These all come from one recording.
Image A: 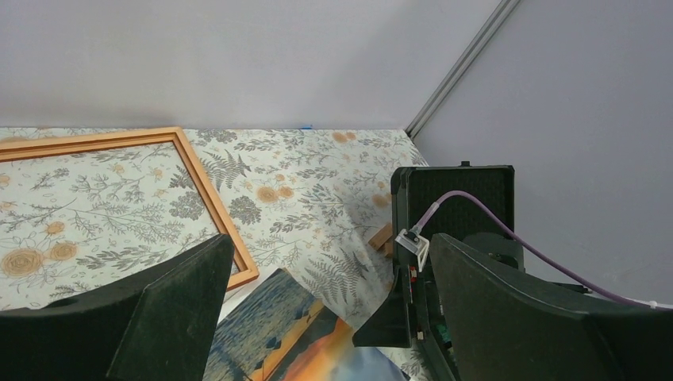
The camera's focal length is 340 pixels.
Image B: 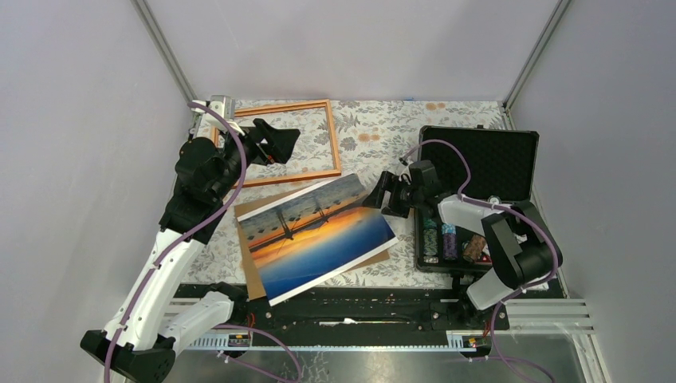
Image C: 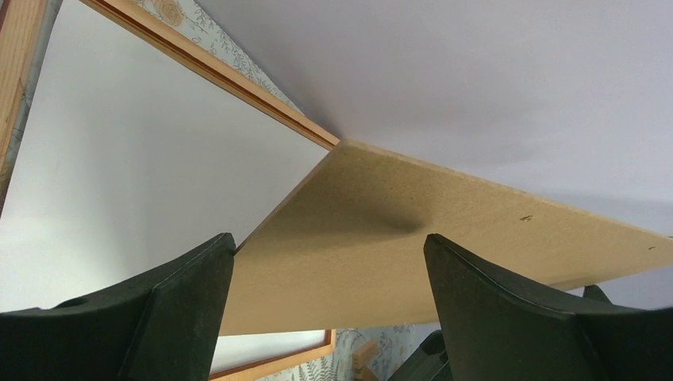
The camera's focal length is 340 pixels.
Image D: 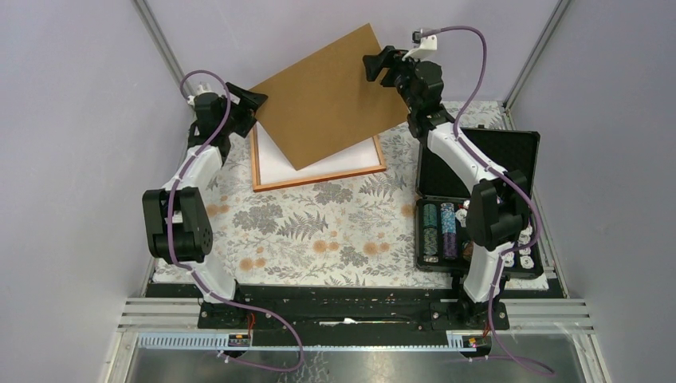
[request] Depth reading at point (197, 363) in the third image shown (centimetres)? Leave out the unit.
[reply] 10.5
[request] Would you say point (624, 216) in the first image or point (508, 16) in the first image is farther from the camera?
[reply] point (508, 16) in the first image
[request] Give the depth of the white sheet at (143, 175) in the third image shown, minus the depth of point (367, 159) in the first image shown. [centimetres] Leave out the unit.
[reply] -56.0
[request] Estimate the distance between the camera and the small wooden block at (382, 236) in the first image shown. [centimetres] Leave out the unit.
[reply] 70.0
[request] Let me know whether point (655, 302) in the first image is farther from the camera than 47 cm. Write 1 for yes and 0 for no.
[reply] 1
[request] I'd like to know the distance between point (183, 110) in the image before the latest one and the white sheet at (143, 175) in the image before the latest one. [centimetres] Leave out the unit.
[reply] 7.9
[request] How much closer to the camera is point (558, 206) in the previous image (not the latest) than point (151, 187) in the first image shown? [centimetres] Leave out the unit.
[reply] 40.8
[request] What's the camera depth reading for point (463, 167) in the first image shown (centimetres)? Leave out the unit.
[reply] 66.9
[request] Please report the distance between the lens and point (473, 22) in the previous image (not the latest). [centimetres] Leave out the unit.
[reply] 32.9
